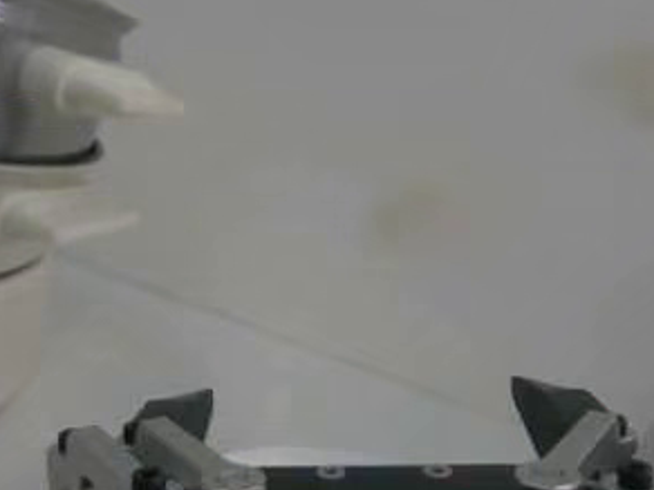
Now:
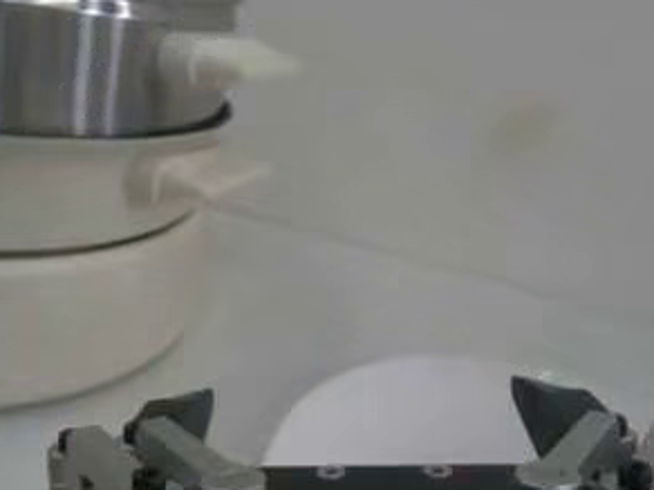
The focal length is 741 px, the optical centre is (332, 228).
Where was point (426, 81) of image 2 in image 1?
[315, 154]
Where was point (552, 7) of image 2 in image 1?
[447, 97]
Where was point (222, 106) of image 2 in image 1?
[91, 144]
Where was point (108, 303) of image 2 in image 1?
out of view
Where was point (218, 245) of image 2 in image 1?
[68, 302]
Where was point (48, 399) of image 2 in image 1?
out of view
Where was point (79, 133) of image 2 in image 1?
out of view
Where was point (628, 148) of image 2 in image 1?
[508, 246]
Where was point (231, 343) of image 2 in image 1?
[69, 417]
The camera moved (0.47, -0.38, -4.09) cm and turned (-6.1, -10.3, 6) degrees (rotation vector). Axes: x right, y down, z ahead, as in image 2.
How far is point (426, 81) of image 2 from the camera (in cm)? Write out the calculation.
Same point in image 1: (315, 154)
Lens distortion: small
Corrected for the turn = (315, 154) rotated by (6.1, 10.3, -6) degrees = (438, 67)
Disparity in y = 67 - 81 = -14 px
Pixels from centre = 67 - 228 = -161 px
Depth = (focal length * move down - pixels from centre * move ahead) / disparity = (741 * (-0.38) - (-161) * (-4.09)) / (-14) = (-281.58 - 658.49) / (-14) = -940.07 / (-14) = 67.1 cm
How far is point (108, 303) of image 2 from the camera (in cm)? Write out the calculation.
Same point in image 1: out of view, so can't triangulate
Estimated depth ≈ 38.5 cm
